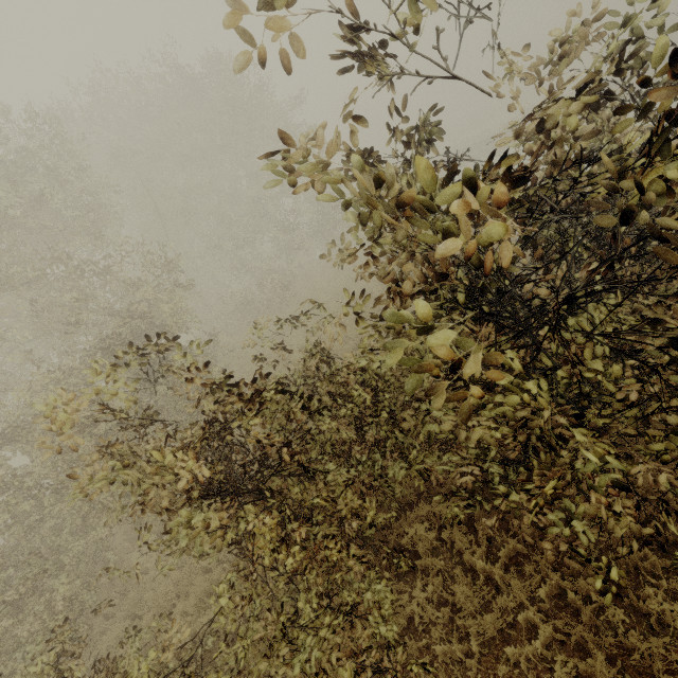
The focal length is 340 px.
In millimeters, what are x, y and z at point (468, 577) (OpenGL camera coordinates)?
(2120, -3903, -5539)

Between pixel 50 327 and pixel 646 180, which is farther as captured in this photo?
pixel 50 327

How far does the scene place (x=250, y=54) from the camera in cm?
196

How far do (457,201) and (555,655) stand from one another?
21.0 feet

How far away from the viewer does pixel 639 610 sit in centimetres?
463

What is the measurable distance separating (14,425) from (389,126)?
10.9 meters

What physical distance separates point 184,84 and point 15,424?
1912 centimetres

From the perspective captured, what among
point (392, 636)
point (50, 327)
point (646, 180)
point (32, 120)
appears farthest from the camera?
point (32, 120)

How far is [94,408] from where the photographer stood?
9.27m

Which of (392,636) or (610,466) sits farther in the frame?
(392,636)

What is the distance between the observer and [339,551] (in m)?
3.71

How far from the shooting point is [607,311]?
371 centimetres

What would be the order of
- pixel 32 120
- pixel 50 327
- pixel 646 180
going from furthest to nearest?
pixel 32 120 > pixel 50 327 > pixel 646 180

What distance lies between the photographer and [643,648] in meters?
4.03

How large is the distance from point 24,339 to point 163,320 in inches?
146

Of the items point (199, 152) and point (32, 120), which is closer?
point (32, 120)

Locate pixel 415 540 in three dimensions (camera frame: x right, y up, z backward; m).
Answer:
(1.44, -3.79, -6.37)

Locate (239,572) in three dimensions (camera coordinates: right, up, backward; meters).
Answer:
(-1.17, -2.77, -4.02)

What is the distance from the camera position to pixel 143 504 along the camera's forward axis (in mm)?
4047

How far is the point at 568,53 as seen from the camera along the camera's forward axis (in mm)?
3264

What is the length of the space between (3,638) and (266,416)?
8299 mm

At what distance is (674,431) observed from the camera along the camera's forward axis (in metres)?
3.04

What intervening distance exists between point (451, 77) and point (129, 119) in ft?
75.9
